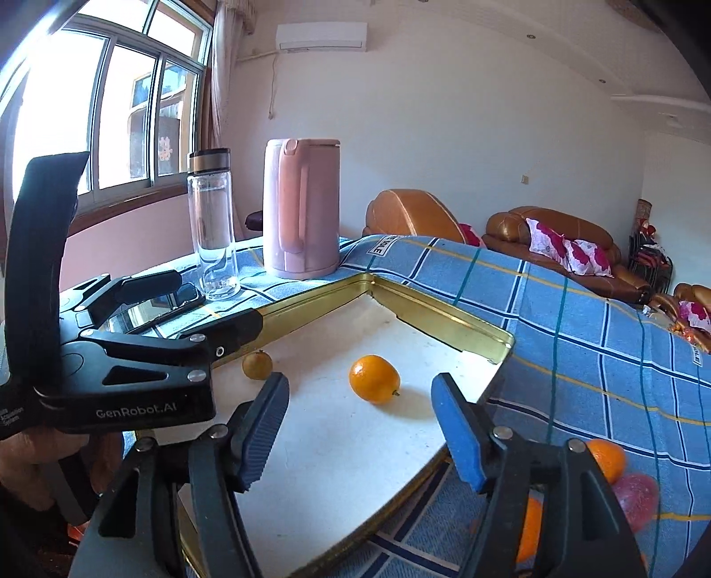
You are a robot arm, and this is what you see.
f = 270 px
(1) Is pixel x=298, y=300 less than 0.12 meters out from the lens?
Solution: no
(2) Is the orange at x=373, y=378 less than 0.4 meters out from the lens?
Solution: yes
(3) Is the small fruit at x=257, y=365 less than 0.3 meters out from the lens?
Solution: yes
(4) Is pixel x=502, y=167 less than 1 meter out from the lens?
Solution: no
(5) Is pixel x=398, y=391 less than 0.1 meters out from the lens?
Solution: no
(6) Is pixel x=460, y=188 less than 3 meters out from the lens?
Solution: yes
